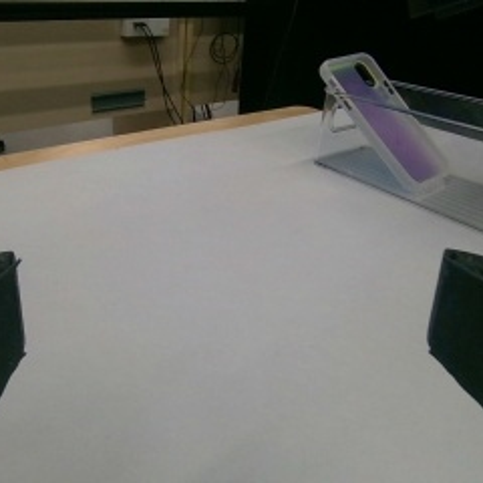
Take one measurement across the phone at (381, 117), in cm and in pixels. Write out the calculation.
Physical span ≈ 15.3 cm
Opposite edges: (338, 58), (435, 190)
Span in pixels = sqrt((435 - 338)^2 + (190 - 58)^2) = 164 px
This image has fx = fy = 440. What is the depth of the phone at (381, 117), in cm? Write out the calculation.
Distance from the camera = focal length * physical span / span in pixels = 440 * 15.3 / 164 = 41.0 cm
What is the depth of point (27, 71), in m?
1.342
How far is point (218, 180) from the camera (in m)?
0.396
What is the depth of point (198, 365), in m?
0.208
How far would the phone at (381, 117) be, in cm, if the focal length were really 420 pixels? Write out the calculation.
Distance from the camera = focal length * physical span / span in pixels = 420 * 15.3 / 164 = 39.2 cm
